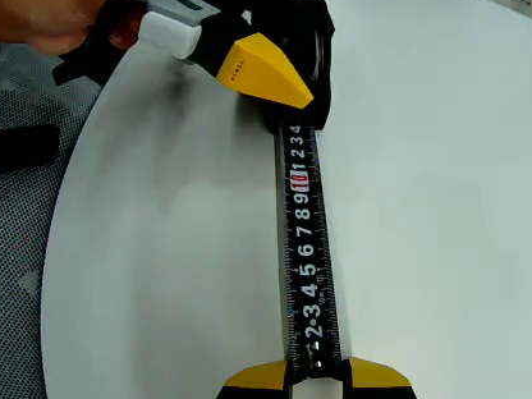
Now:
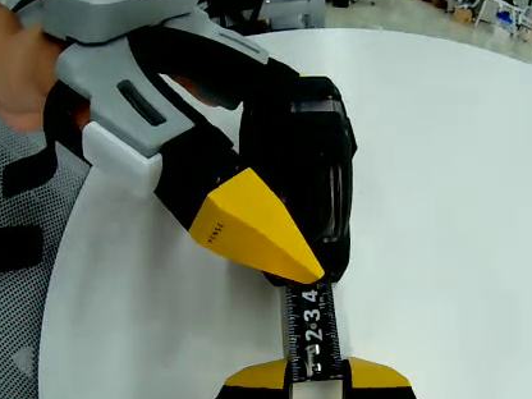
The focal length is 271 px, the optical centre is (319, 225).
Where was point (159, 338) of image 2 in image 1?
[166, 192]
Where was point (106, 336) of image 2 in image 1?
[116, 205]
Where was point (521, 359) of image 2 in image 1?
[492, 218]
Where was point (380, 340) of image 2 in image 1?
[358, 178]
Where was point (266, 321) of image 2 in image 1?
[261, 165]
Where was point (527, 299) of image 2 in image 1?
[494, 170]
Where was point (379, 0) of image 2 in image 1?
out of view
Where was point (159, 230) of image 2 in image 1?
[170, 115]
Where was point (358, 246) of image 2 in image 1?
[339, 111]
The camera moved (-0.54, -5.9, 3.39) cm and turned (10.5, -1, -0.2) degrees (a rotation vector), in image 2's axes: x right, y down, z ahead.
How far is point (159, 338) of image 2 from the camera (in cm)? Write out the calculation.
Same point in image 1: (166, 192)
Lens distortion: too large to triangulate
Estimated depth ≈ 13.0 cm
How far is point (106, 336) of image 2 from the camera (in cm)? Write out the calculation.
Same point in image 1: (116, 205)
Lens distortion: too large to triangulate
Estimated depth ≈ 12.6 cm
